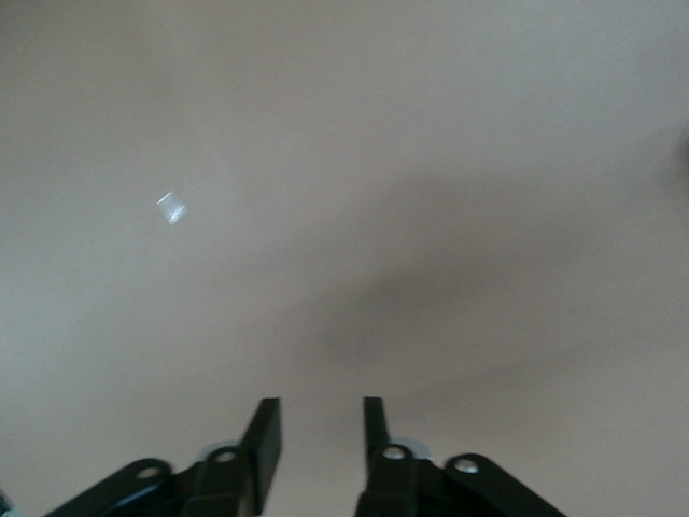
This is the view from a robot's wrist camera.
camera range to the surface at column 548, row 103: 33.5 cm.
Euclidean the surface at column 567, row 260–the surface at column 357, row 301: 20.4 cm.
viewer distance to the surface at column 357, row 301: 44.2 cm.
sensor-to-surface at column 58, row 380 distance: 63.0 cm.
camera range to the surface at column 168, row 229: 48.0 cm.
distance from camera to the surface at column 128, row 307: 53.8 cm.
